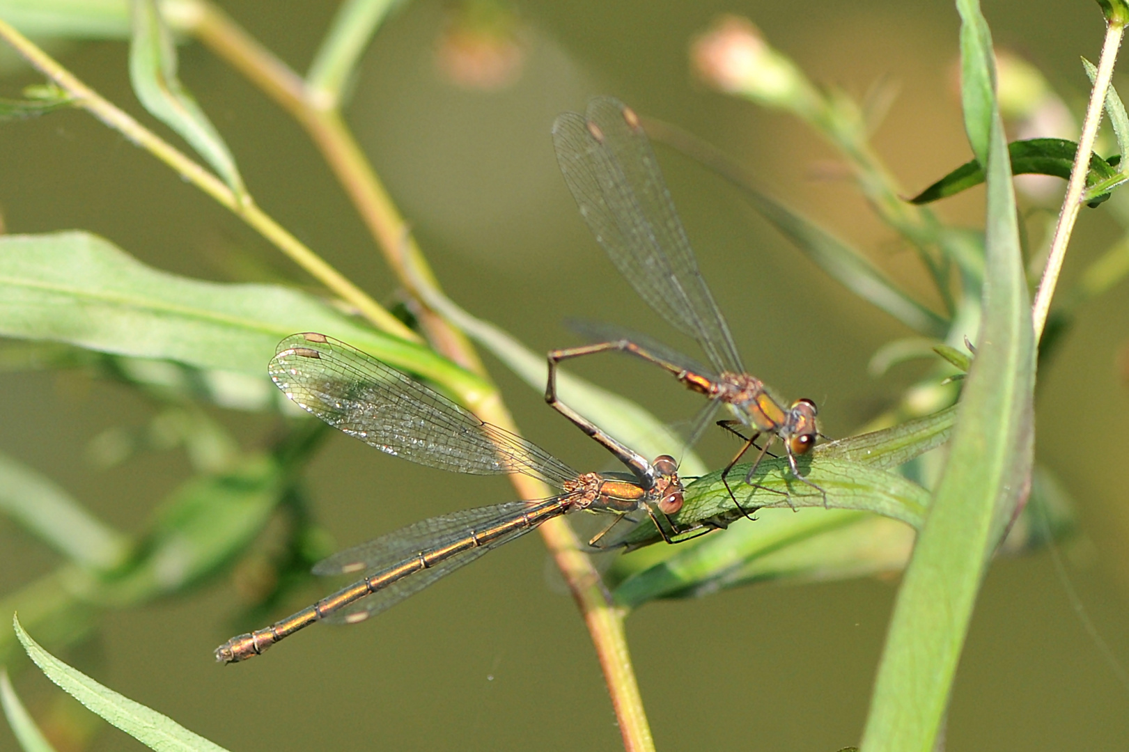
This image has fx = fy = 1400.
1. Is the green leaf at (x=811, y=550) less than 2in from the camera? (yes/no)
no
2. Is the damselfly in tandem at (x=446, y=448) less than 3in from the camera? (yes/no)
no
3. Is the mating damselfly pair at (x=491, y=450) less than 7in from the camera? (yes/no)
yes
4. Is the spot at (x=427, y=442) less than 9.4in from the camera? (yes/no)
yes
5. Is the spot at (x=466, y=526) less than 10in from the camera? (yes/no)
yes
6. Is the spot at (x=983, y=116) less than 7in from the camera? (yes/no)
yes
